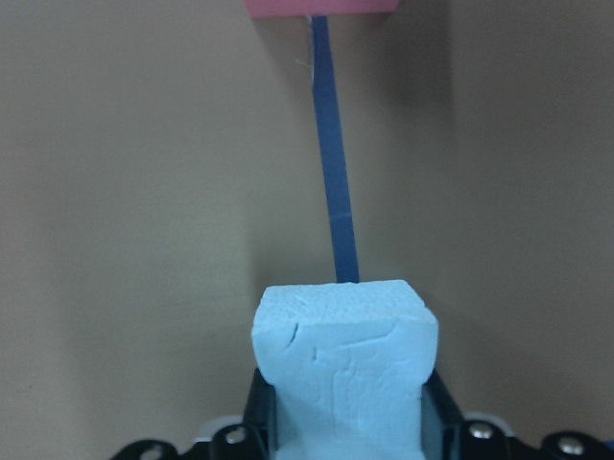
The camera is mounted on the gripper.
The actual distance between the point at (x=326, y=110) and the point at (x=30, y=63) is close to 5 in.
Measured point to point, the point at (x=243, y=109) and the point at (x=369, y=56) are 2 in apart.
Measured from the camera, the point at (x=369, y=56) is 7 in away.
